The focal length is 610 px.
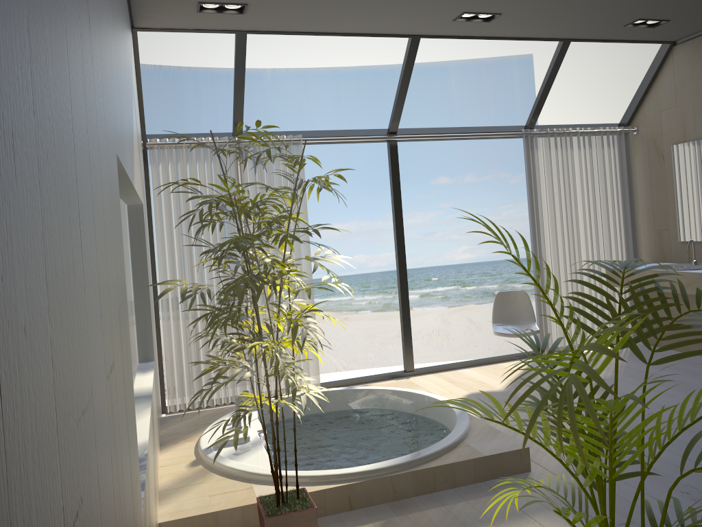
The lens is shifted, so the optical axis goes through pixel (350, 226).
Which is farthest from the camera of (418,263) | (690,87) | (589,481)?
(418,263)

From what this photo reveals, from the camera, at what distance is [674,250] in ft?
18.2

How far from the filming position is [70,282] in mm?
697

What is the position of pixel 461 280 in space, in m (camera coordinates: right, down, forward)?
(2.90, 1.41, 15.91)

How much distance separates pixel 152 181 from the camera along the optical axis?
460 centimetres

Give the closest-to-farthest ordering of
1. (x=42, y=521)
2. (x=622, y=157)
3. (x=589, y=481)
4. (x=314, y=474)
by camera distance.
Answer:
(x=42, y=521)
(x=589, y=481)
(x=314, y=474)
(x=622, y=157)

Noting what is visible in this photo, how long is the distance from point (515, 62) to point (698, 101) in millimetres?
11240

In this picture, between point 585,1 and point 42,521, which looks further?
point 585,1

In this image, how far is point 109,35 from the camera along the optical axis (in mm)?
1701

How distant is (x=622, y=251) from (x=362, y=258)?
10209mm

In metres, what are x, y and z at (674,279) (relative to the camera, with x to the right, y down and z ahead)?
(2.62, 0.43, 4.92)

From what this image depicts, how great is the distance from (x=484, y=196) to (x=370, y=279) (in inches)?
145

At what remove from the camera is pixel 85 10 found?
1.09 m

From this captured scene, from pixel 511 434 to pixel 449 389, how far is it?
1.10 m

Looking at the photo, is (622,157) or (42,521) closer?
(42,521)

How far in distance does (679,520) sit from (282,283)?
1427mm

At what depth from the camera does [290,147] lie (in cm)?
491

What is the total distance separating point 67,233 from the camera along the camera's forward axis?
70cm

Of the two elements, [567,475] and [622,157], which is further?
[622,157]

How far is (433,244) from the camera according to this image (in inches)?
626

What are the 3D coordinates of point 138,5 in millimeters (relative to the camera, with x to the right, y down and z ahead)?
(-1291, -1341, 3681)

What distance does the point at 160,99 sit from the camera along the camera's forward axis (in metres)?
14.4

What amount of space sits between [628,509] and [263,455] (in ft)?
5.88
